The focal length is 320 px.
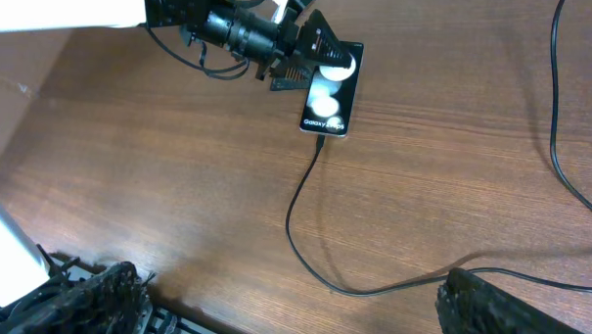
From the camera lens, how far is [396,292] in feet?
1.201

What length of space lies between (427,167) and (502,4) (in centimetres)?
27.1

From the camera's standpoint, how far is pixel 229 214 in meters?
0.483

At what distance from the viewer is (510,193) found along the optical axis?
36.1 cm

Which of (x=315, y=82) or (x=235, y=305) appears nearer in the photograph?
(x=235, y=305)

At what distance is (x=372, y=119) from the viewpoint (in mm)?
456

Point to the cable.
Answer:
(299, 257)

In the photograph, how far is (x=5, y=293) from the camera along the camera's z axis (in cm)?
32.6

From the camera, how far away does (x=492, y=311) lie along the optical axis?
0.073 meters

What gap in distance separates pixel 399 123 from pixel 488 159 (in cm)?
11.7

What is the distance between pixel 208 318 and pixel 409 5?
563 millimetres

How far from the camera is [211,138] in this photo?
0.553 metres

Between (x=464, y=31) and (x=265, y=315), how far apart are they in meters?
0.482

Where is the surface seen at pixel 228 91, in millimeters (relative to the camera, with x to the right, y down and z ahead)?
(-124, -138, 581)

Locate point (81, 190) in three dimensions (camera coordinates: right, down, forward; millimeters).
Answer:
(-426, 47, 625)

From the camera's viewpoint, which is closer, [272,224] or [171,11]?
[171,11]

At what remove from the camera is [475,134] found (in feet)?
1.307

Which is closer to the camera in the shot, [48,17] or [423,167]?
[48,17]
